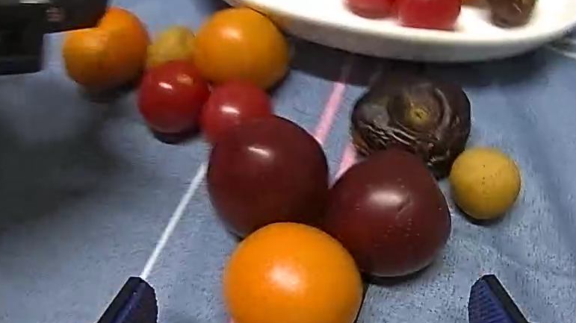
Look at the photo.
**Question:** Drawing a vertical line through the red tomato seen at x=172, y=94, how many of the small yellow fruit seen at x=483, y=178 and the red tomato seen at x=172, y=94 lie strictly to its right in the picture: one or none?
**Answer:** One

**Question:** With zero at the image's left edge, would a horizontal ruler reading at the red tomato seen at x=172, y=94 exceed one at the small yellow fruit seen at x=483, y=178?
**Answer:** No

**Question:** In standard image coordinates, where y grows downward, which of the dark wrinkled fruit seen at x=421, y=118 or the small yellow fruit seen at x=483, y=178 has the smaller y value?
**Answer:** The dark wrinkled fruit

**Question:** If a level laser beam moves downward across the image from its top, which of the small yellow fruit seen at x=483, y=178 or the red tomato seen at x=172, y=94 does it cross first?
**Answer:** The red tomato

